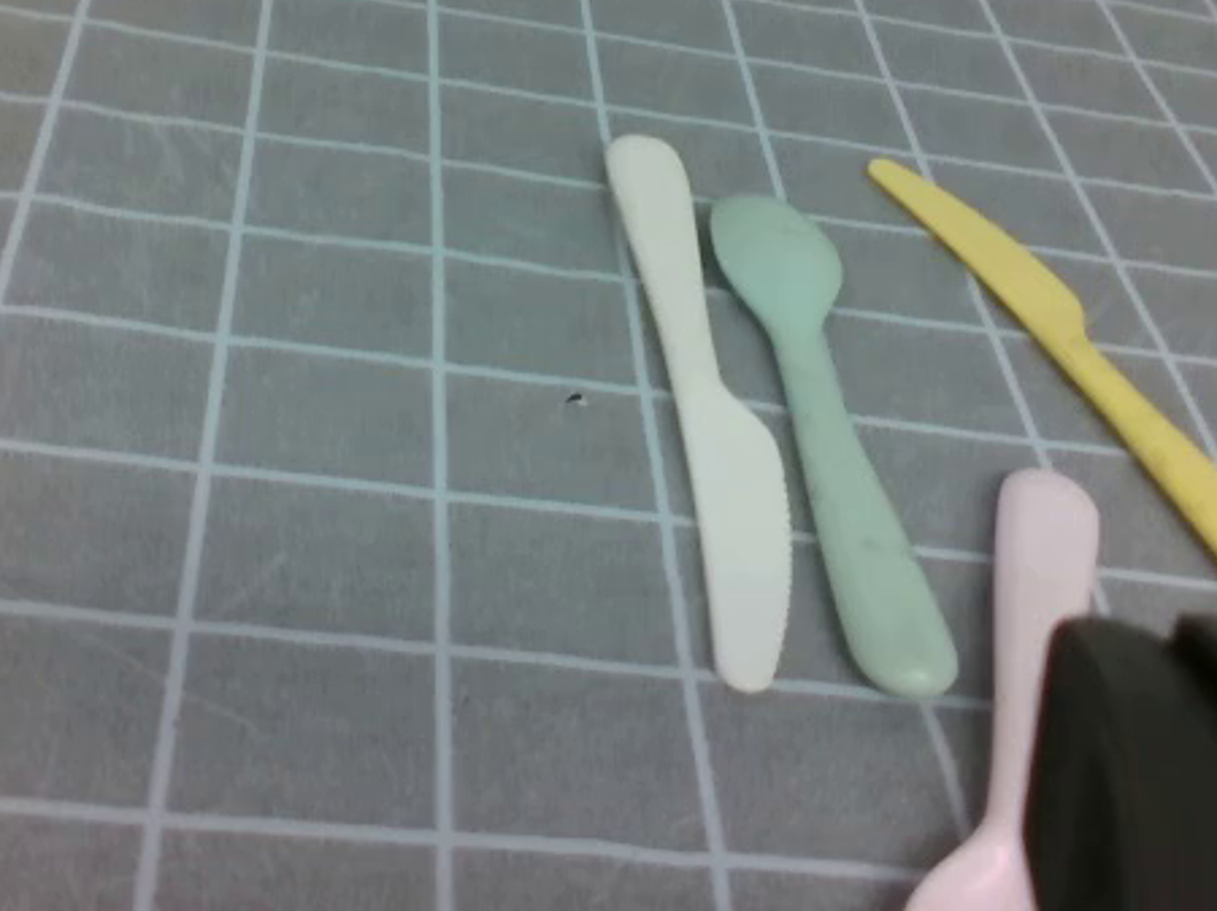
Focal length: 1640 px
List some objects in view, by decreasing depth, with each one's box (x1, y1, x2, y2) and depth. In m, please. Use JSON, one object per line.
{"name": "pink plastic utensil", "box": [906, 468, 1098, 911], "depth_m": 0.376}
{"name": "white plastic knife", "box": [606, 135, 792, 692], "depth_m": 0.376}
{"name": "green plastic spoon", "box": [711, 195, 957, 697], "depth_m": 0.348}

